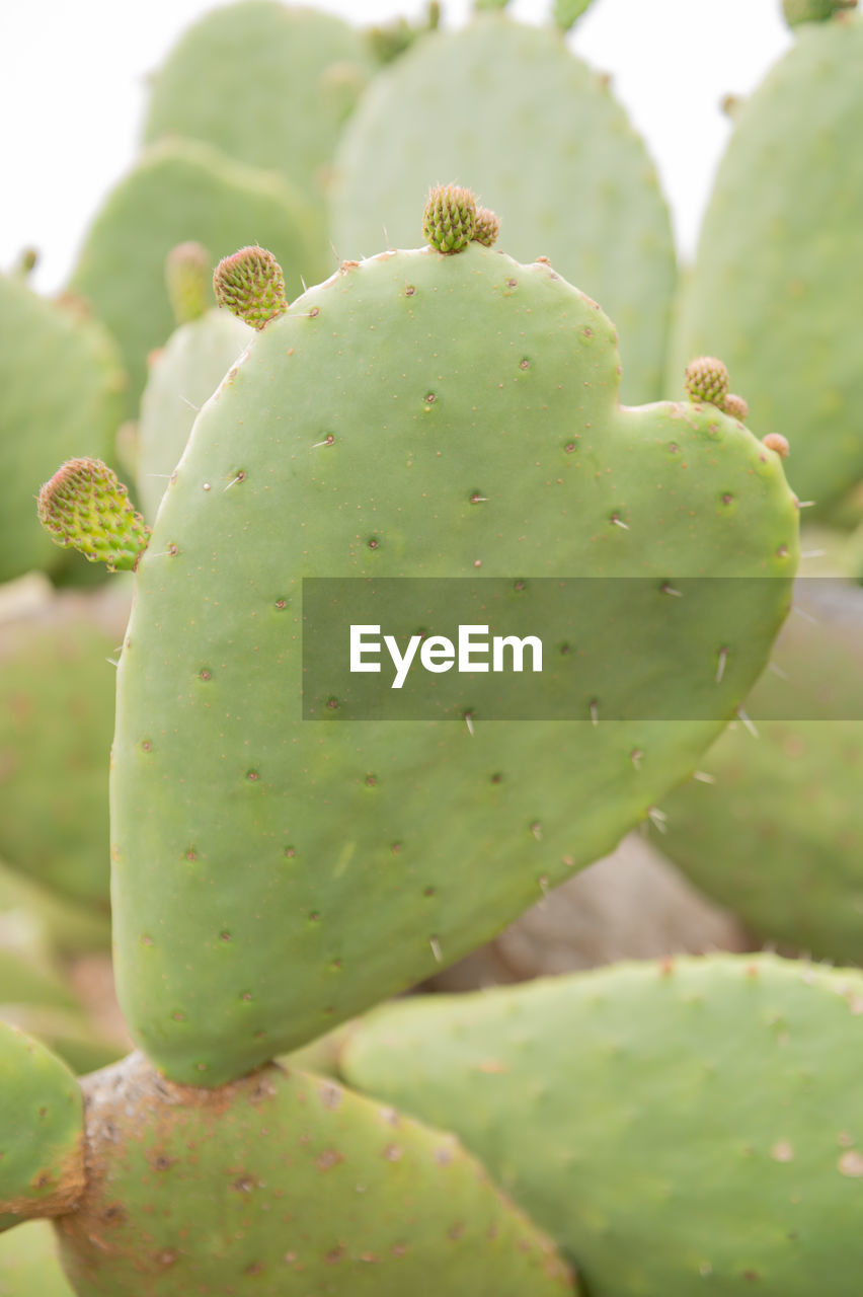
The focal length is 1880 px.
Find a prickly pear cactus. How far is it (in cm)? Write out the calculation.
Position in the image: (403, 493)
Edges: (157, 1064), (598, 311)
Span in pixels = sqrt((598 - 157)^2 + (1064 - 311)^2) = 873 px
Real span ≈ 29.9 cm
Depth = focal length * real span / span in pixels = 1880 * 29.9 / 873 = 64.4 cm
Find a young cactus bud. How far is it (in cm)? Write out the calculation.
Position in the image: (93, 515)
Edges: (55, 473), (136, 564)
Span in pixels = sqrt((136 - 55)^2 + (564 - 473)^2) = 122 px
Real span ≈ 4.0 cm
Depth = focal length * real span / span in pixels = 1880 * 4.0 / 122 = 61.6 cm
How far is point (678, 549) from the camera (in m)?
0.667
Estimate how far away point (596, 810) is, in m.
0.704
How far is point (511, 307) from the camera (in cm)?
62.1
